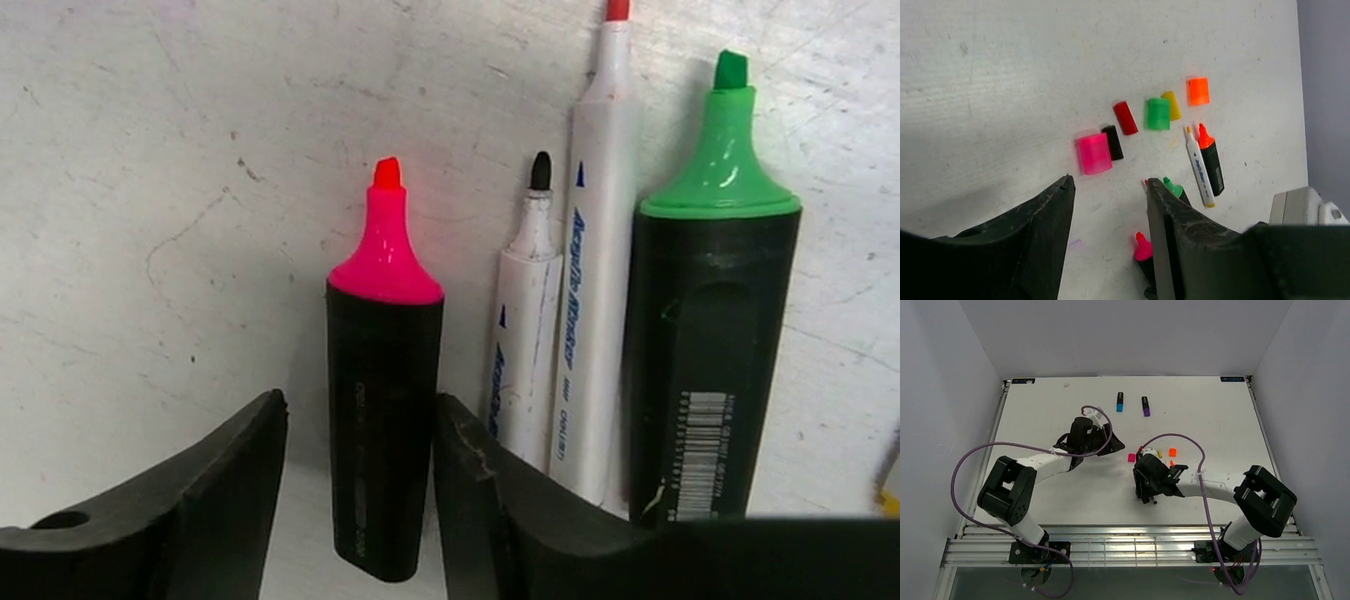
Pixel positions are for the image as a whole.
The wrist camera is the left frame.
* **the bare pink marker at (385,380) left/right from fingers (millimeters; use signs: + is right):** 6
